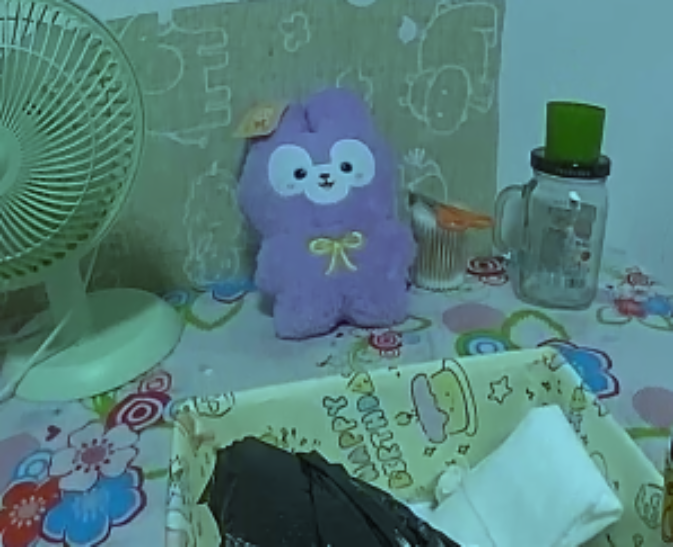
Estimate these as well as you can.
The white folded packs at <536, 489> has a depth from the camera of 0.26 m.
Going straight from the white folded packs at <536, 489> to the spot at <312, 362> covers 0.27 m.
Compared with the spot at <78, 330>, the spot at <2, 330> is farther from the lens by 0.09 m.
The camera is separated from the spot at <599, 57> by 0.61 m.
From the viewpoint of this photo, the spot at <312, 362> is 0.51 m away.
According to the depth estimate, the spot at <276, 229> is 0.54 m from the camera.
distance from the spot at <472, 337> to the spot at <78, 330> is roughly 0.34 m
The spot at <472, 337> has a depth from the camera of 0.53 m.
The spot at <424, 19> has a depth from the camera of 0.58 m.
